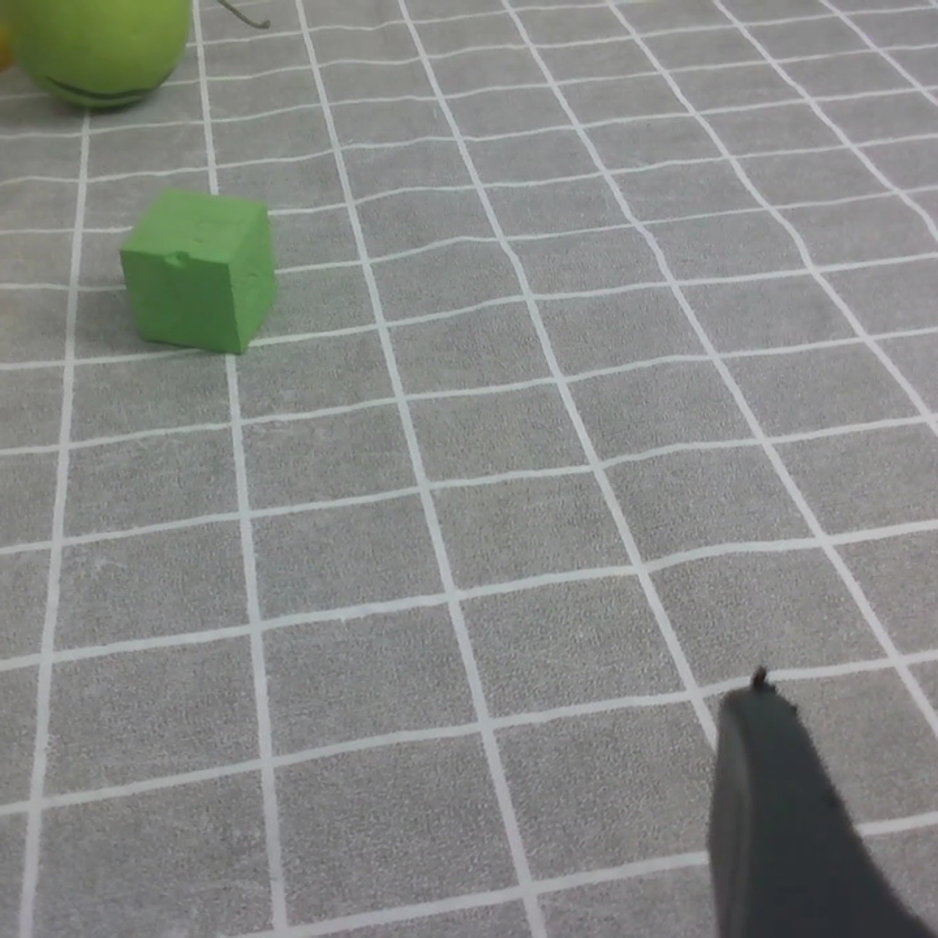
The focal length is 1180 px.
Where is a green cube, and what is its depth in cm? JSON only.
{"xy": [199, 242], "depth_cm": 34.3}
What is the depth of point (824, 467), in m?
0.317
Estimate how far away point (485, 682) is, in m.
0.270
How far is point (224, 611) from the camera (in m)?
0.290
